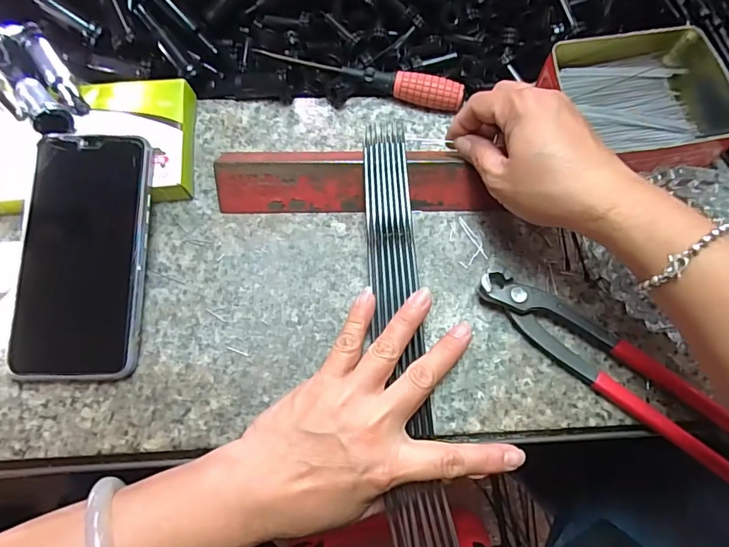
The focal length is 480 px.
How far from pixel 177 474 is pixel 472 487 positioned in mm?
864

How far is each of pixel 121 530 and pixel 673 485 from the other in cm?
46.9

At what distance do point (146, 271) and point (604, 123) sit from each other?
34.0 cm

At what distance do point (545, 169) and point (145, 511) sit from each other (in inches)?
10.61

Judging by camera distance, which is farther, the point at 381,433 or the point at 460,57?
the point at 460,57

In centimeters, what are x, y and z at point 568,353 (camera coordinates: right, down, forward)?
(13.4, 5.2, 30.5)

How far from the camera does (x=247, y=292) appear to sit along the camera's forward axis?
329 millimetres

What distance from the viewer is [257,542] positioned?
252 millimetres

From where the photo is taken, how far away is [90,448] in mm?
296

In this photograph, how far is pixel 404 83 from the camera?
1.195 ft

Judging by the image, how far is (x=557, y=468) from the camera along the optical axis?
51.2 cm

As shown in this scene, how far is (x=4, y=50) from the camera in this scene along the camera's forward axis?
1.147ft

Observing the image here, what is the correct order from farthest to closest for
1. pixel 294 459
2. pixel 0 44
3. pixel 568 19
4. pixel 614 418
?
1. pixel 568 19
2. pixel 0 44
3. pixel 614 418
4. pixel 294 459

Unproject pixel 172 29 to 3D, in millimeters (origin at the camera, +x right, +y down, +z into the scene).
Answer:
(-146, -186, 375)

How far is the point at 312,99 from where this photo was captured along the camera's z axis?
0.385 meters

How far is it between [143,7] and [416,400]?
35.1 centimetres

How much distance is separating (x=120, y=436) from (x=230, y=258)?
128 mm

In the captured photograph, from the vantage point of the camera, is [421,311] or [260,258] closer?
[421,311]

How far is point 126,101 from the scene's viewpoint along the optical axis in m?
0.357

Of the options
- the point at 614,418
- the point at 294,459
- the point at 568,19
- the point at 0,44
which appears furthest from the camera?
the point at 568,19

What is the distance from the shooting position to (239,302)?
1.070 ft

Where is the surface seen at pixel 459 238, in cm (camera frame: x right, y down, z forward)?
(6.9, -2.5, 33.9)

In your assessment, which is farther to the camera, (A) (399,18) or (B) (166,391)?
(A) (399,18)
